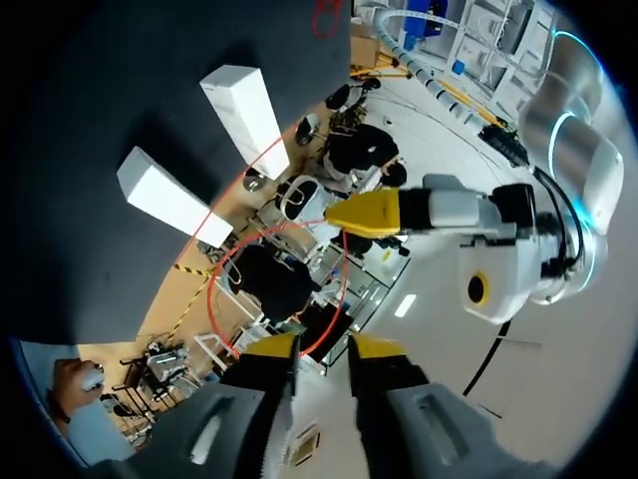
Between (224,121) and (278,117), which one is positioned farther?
(278,117)

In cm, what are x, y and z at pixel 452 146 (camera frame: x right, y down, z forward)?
(160.8, -122.8, 208.3)

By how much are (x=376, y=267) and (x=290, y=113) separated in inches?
236.29

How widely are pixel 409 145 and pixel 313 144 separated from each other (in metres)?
1.444

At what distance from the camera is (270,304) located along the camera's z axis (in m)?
1.432

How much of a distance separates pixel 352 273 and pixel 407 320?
103.43 inches

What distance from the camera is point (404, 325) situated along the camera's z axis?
3735 millimetres

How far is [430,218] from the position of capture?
0.112 m

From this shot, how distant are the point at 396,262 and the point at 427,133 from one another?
4.538m

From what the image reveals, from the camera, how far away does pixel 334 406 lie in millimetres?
3300

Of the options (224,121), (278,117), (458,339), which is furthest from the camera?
(458,339)

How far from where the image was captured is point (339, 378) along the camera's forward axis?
14.440 feet

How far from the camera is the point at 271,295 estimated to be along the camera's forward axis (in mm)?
1418

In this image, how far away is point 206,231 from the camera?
1.269 ft

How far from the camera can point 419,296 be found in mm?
4096

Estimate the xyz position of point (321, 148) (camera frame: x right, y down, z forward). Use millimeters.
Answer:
(-34, -1159, 2369)

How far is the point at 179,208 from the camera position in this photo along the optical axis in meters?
0.291

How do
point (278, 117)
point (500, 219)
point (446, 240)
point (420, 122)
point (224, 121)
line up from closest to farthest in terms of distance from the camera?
point (500, 219) < point (224, 121) < point (278, 117) < point (420, 122) < point (446, 240)

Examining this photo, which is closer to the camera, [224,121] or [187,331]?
[224,121]

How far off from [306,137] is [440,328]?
2.925 metres

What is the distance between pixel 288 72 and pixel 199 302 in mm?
2458

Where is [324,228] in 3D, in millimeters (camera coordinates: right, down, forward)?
(1, -108, 1435)

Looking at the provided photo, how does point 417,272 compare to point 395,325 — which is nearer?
point 395,325
